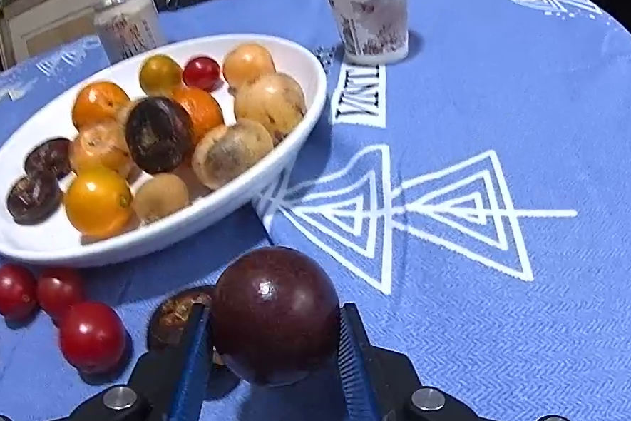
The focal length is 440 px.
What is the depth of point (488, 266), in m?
0.17
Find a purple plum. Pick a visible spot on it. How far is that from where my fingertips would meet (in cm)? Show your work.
Where the fingertips would meet: at (279, 326), depth ≈ 12.9 cm
Purple plum: at (275, 316), depth ≈ 11.0 cm
Ahead = object depth − fingertip depth = 11.0 − 12.9 = -1.9 cm
Right of the fingertips ≈ -0.1 cm
Down from the fingertips ≈ -0.8 cm
Straight-line distance = √(ahead² + right² + down²) = √((-1.9)² + (-0.1)² + (-0.8)²) = 2.1 cm
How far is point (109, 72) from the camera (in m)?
0.37
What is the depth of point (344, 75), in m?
0.33
